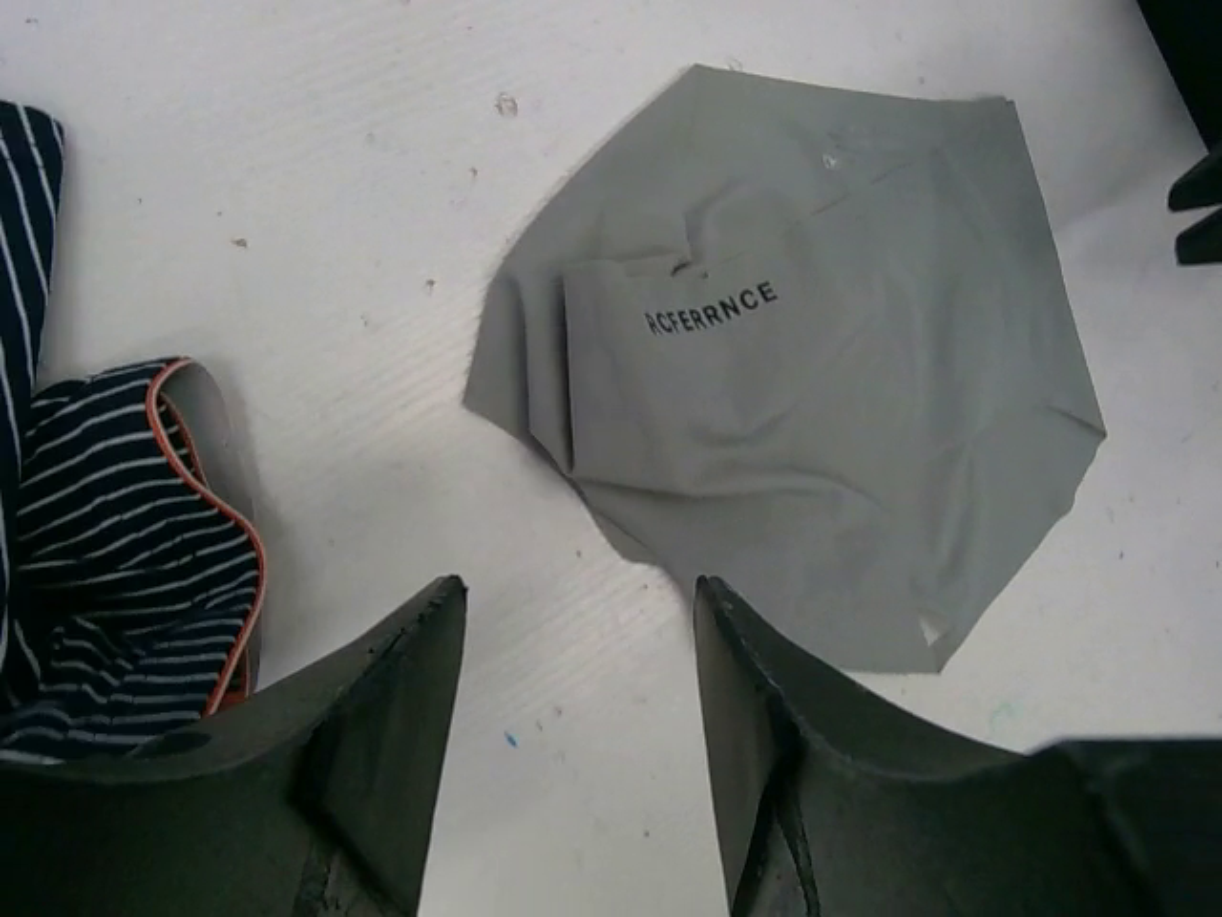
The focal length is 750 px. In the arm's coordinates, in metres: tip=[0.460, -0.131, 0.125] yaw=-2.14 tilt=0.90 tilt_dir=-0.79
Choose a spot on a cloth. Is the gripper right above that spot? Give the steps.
Cloth: pixel (783, 333)
Going straight down, the gripper lands at: (509, 545)
Error right in the picture: about 0.105 m
Error up in the picture: about 0.079 m
Picture right, in the arm's axes = (cos(yaw), sin(yaw)) = (cos(-2.14), sin(-2.14)) = (-0.539, -0.842)
Picture up, in the arm's axes = (-sin(yaw), cos(yaw)) = (0.842, -0.539)
Move = error right * picture right + error up * picture up = 0.105 * (-0.539, -0.842) + 0.079 * (0.842, -0.539) = (0.010, -0.131) m
Goal = tip + move = (0.460, -0.131) + (0.010, -0.131) = (0.470, -0.262) m
Length of the move = sqrt(0.010^2 + (-0.131)^2) = 0.131 m
Lined up (within 0.02 m)? 0.131 >= 0.02, so no
